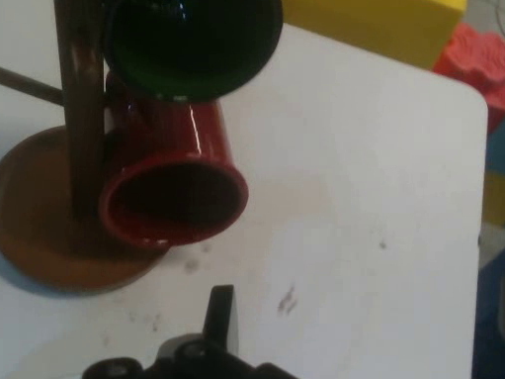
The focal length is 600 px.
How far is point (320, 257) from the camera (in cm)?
49.4
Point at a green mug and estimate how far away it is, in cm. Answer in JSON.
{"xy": [193, 29], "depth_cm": 34.4}
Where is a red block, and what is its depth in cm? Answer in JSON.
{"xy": [474, 58], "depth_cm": 104.2}
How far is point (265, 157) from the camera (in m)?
0.538
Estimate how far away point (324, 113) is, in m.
0.582
